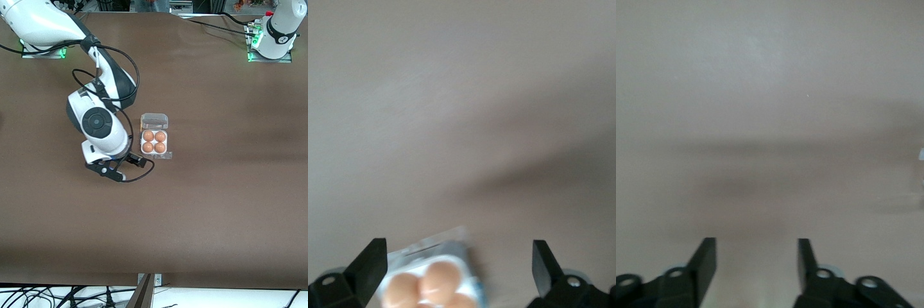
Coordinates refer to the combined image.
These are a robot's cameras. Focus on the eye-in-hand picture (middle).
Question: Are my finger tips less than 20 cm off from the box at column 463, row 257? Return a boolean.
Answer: true

